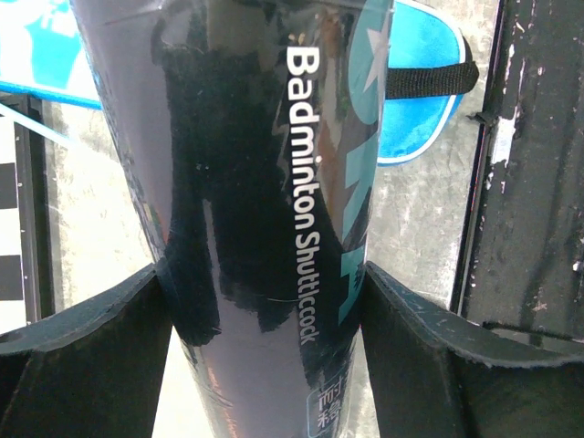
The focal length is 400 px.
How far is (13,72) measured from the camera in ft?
0.991

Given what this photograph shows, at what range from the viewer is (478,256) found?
257mm

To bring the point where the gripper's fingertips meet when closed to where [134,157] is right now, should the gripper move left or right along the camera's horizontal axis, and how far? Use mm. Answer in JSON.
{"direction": "left", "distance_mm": 26}

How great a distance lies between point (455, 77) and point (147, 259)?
0.248 m

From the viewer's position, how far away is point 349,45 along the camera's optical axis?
2.87 inches

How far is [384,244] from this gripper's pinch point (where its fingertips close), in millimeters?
139

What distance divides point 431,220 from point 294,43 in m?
0.218

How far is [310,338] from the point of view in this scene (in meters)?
0.110

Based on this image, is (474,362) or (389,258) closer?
(474,362)

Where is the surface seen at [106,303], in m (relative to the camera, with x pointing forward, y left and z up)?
(0.098, 0.047, -0.021)

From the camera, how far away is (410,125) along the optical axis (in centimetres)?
24.6

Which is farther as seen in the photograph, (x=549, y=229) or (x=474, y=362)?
(x=549, y=229)

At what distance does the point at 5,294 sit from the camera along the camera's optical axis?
0.987 feet

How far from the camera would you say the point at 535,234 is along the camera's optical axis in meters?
0.250

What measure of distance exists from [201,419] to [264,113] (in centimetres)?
28.8

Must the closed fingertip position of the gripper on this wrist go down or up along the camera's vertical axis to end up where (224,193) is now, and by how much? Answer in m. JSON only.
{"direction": "up", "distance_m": 0.024}

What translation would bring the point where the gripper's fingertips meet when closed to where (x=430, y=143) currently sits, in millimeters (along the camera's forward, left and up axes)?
(95, -93, 65)

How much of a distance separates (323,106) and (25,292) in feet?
1.038

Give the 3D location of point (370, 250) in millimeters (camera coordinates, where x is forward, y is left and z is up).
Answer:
(270, -54, -21)

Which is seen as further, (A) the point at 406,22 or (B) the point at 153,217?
(A) the point at 406,22

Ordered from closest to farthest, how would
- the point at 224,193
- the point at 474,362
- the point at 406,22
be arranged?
the point at 474,362 → the point at 224,193 → the point at 406,22

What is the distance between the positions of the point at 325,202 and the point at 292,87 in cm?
2.7

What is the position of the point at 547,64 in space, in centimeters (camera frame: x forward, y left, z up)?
(24.8, -16.1, 9.8)

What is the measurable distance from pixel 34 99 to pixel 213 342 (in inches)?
11.51

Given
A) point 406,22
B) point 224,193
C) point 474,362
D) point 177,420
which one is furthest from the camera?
point 177,420

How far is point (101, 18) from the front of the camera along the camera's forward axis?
0.223ft

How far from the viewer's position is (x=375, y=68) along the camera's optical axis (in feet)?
0.267
